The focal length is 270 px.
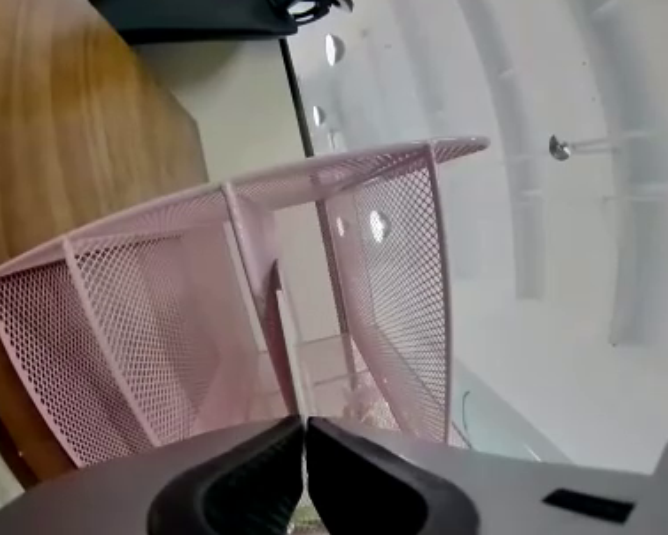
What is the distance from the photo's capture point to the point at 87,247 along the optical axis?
91mm

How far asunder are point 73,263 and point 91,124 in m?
0.223

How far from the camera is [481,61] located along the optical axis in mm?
2663

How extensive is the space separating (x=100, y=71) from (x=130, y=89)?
7.3 centimetres

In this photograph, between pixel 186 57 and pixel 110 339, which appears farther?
pixel 186 57

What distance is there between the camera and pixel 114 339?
100 mm

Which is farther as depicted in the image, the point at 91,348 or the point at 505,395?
the point at 505,395

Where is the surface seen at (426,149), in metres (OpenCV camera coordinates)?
(0.043, -0.055, 0.118)

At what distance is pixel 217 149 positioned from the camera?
602 millimetres

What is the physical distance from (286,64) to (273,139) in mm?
215

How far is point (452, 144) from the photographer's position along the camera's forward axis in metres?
0.122

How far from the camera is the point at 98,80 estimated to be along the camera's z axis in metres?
0.202

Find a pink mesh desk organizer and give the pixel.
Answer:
(132, 335)

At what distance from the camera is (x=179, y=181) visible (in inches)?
16.51

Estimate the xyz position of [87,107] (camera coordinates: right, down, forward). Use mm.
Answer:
(-243, -169, 186)

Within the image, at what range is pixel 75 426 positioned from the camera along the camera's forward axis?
0.374 feet

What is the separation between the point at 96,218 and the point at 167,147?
25.1 centimetres

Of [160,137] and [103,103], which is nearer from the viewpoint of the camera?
[103,103]
